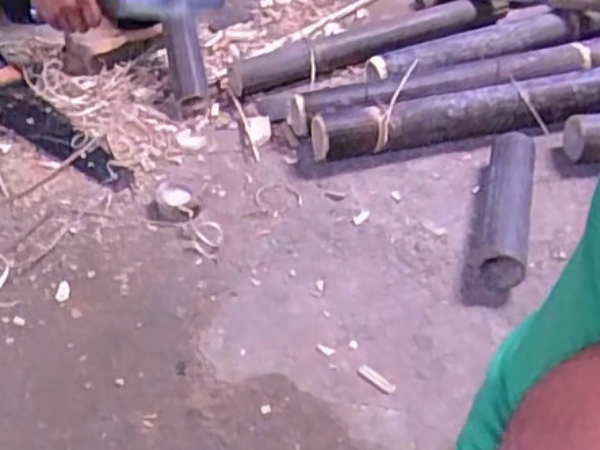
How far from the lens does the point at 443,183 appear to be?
3.584 ft

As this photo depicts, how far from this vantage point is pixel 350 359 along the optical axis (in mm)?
865

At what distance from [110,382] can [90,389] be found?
0.079ft

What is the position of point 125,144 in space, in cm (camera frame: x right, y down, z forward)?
(-26.8, -12.4, 115.0)

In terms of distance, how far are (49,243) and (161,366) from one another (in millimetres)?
266

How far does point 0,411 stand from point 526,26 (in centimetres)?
102.5

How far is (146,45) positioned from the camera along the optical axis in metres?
1.344

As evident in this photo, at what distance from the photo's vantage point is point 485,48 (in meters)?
1.262

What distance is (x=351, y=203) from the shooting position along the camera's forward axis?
3.488 ft

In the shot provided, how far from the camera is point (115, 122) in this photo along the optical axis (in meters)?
1.216

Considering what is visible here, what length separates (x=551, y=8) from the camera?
130.5 cm

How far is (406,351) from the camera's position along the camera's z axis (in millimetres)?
877

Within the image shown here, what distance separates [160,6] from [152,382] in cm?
67.6

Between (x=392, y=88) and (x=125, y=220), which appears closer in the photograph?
(x=125, y=220)

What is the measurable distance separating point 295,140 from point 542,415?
2.997 ft

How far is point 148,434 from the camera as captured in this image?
80.1 cm

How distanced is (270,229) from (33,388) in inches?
14.36

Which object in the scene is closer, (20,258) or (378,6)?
(20,258)

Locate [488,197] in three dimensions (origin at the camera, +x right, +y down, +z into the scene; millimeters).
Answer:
(251, -37, 1024)

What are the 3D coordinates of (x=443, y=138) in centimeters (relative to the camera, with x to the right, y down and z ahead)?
(21.3, -12.8, 113.5)

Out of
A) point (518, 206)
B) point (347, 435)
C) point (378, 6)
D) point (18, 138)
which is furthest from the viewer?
point (378, 6)

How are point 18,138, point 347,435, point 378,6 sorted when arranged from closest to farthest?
point 347,435
point 18,138
point 378,6

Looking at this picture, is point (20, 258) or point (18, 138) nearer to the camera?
point (20, 258)
